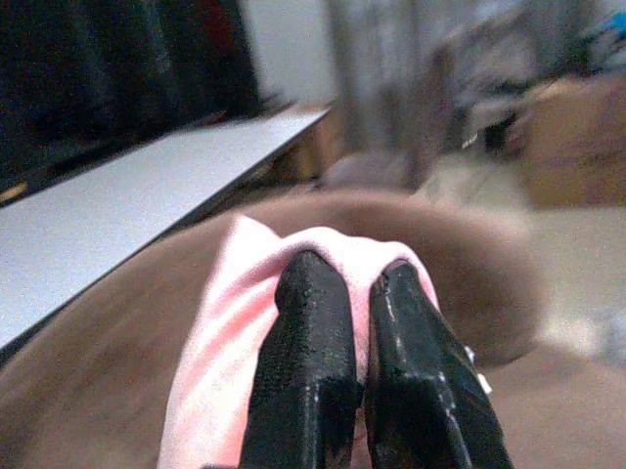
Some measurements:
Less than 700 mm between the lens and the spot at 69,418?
yes
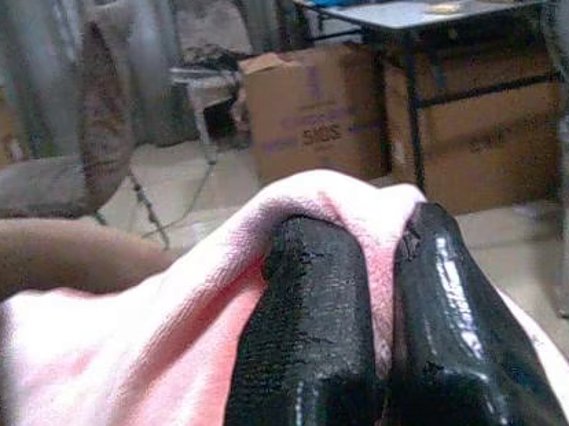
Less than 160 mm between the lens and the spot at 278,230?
yes
